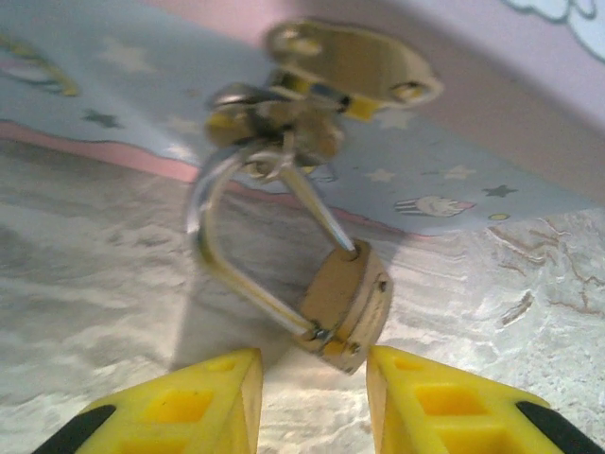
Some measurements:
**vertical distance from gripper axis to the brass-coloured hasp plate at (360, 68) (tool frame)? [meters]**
up by 0.070 m

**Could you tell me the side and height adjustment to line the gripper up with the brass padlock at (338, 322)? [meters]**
right by 0.006 m, then up by 0.017 m

